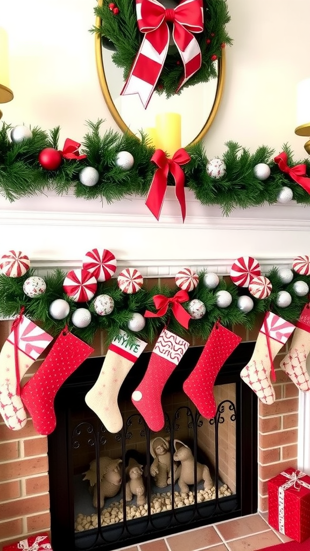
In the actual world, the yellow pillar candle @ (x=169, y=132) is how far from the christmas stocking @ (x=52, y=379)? 3.7 ft
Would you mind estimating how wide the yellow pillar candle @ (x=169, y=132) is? 0.3 ft
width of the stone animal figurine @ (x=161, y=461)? 0.4 ft
